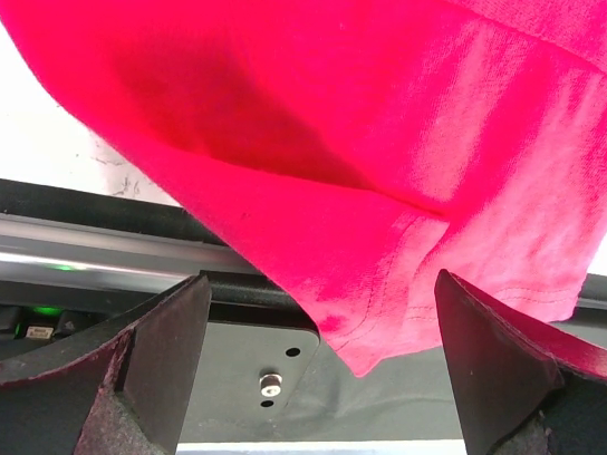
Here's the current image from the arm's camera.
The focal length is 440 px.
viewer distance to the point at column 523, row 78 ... 13 cm
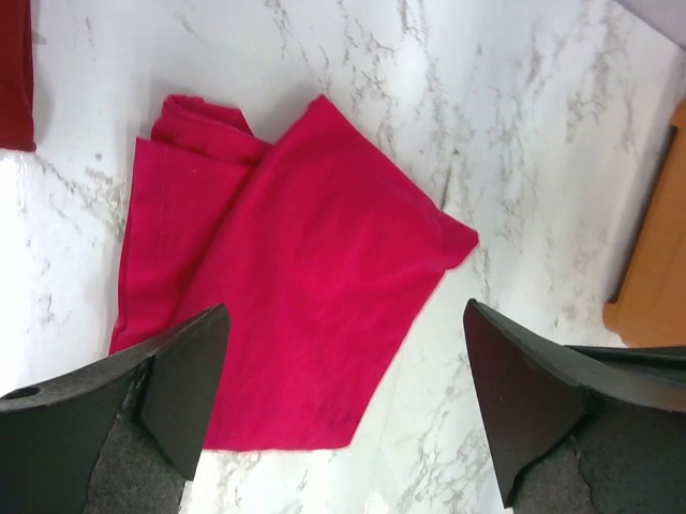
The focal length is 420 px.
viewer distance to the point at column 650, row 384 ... 8 cm
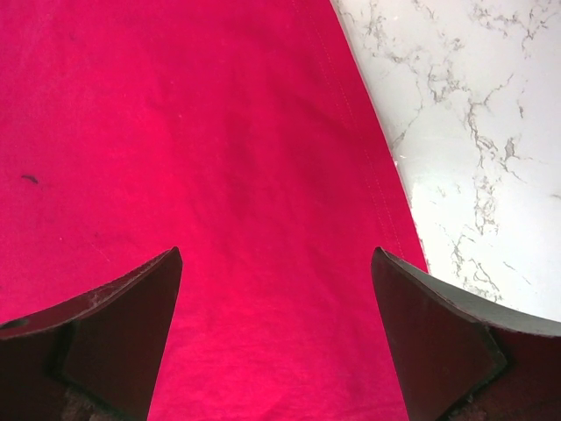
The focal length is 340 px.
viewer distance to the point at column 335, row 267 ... 24 cm
